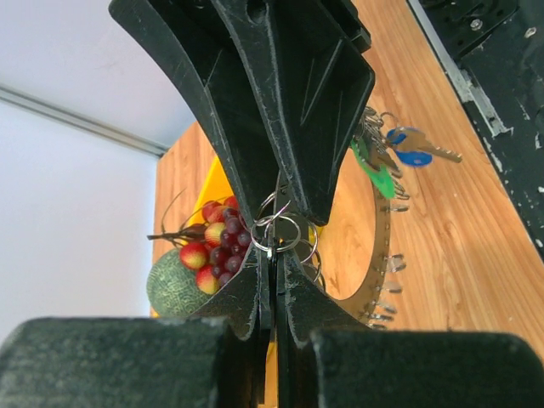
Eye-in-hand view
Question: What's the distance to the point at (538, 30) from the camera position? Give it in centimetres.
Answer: 32 cm

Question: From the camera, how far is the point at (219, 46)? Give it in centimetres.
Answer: 17 cm

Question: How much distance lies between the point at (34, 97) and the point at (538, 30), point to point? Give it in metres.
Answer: 0.94 m

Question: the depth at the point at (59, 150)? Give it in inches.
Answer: 34 in

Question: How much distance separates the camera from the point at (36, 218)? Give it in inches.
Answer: 29 in

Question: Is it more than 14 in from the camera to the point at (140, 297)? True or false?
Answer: true

